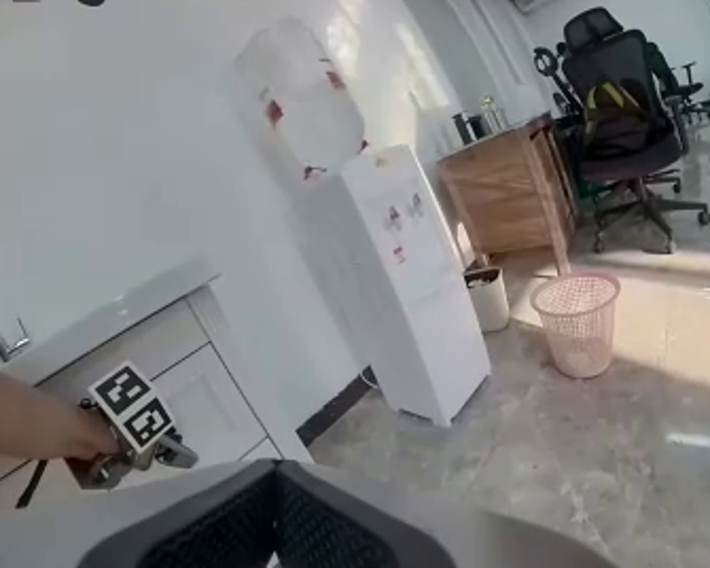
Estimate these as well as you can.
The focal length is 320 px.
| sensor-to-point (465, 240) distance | 77.2 inches |
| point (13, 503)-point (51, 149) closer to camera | Point (13, 503) |
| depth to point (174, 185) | 36.5 inches |
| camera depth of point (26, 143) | 24.3 inches |
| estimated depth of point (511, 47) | 147.3 inches |
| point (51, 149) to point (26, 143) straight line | 3.5 inches |
